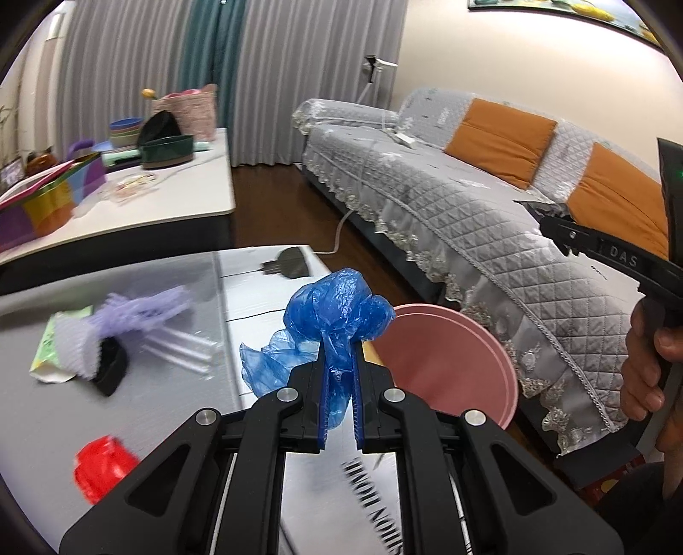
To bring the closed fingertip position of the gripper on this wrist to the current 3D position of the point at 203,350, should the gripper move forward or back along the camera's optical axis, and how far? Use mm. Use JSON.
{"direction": "forward", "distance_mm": 114}

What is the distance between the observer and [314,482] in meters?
0.161

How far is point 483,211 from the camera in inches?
21.06

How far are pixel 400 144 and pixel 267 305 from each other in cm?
112.6

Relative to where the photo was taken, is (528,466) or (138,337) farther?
(138,337)

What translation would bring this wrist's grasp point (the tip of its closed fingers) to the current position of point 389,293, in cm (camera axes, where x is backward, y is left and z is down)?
(-74.4, -16.0, 1.4)

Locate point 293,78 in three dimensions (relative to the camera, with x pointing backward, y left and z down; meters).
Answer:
(-1.604, 0.378, -1.573)

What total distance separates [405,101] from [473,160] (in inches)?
37.13

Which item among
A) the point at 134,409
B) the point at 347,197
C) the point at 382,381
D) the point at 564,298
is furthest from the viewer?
the point at 347,197

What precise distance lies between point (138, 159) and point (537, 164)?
1430mm

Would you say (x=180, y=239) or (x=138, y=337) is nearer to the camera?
(x=138, y=337)

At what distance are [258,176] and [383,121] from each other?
0.981 metres

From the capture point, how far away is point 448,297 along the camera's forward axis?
2.177ft

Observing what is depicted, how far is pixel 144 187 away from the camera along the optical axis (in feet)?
1.133

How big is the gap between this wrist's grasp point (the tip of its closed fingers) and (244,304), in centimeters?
20.8

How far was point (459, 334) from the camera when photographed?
0.415 meters

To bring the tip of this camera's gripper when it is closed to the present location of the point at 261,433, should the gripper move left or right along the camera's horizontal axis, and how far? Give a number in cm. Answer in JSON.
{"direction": "left", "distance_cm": 2.0}

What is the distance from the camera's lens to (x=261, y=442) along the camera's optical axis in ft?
0.174

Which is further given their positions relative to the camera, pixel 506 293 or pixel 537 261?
pixel 506 293

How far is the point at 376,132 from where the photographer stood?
138.0 centimetres

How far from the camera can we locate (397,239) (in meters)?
0.833

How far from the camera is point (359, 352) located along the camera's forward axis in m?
0.095

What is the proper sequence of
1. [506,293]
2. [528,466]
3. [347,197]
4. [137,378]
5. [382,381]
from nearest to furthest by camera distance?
[528,466] → [382,381] → [137,378] → [506,293] → [347,197]

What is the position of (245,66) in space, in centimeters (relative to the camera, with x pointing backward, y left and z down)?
(-138.6, 71.9, -158.2)

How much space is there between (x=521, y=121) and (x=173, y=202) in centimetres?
131.5

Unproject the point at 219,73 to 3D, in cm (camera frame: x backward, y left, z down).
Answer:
(-132.5, 89.5, -150.0)

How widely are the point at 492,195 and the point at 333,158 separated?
827 millimetres
